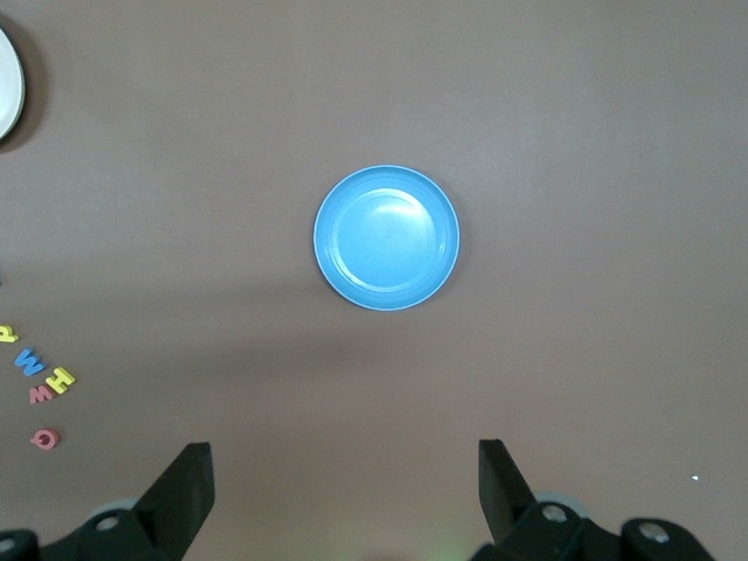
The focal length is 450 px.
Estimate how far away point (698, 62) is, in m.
0.588
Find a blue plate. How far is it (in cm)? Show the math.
Position in the image: (387, 237)
Edge pixels: (312, 238), (459, 238)
Apparent span = 459 - 312 = 147 px
Physical span ≈ 20.0 cm
Distance from the camera = focal length · physical span / apparent span = 450 · 20.0 / 147 = 61.2 cm
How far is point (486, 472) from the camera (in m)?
0.142
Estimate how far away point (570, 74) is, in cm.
59.7
